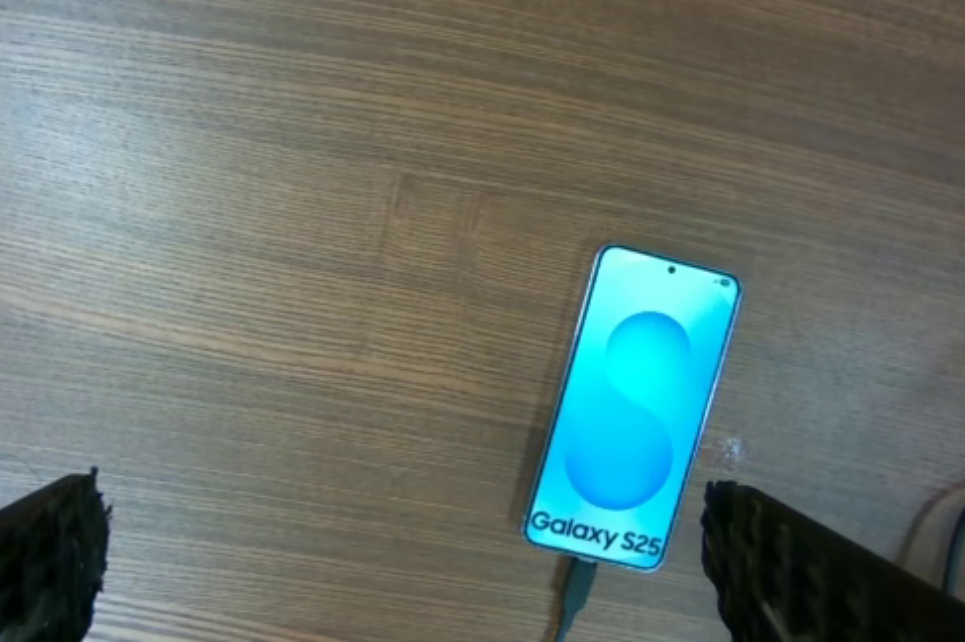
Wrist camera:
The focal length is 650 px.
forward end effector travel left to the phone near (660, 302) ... 19 cm
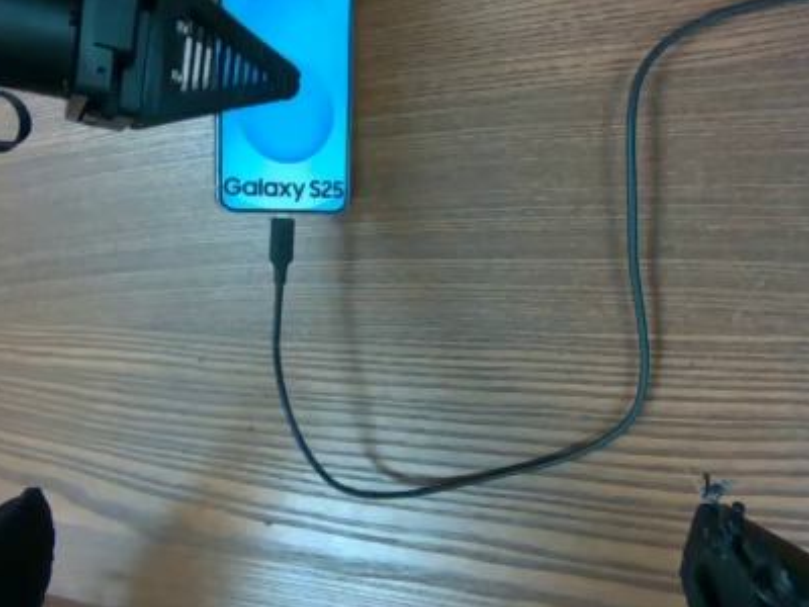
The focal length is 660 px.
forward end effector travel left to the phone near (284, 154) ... 27 cm
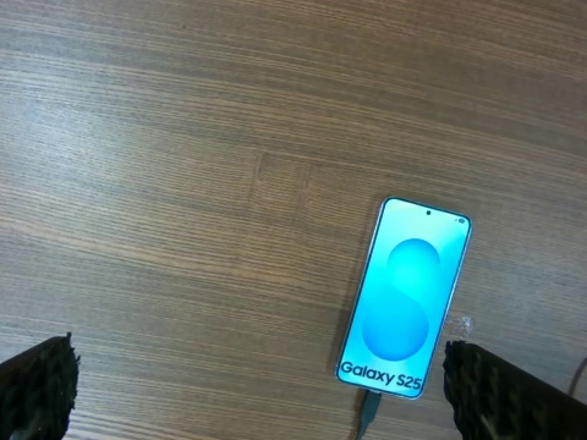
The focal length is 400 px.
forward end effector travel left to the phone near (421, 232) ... 19 cm
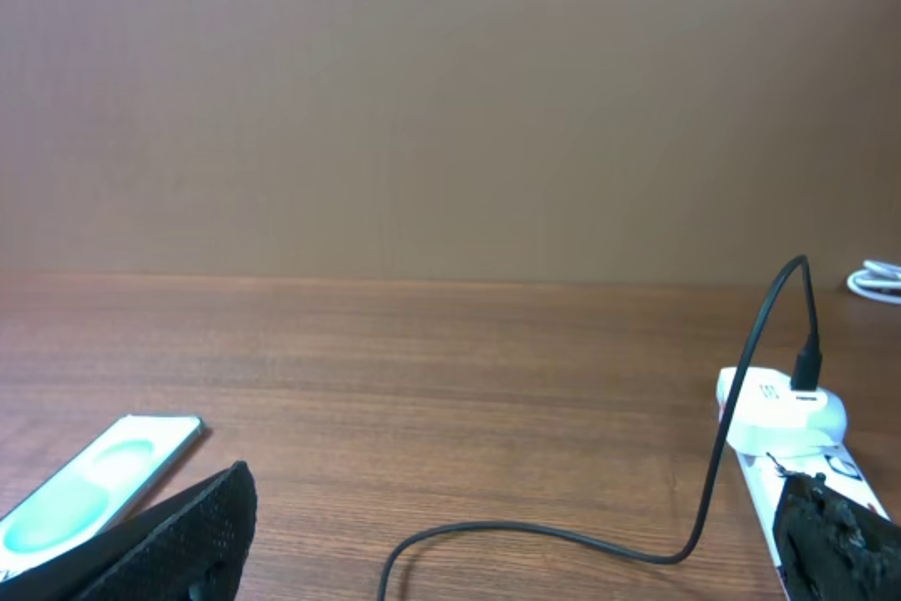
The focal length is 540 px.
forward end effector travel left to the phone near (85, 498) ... 18 cm
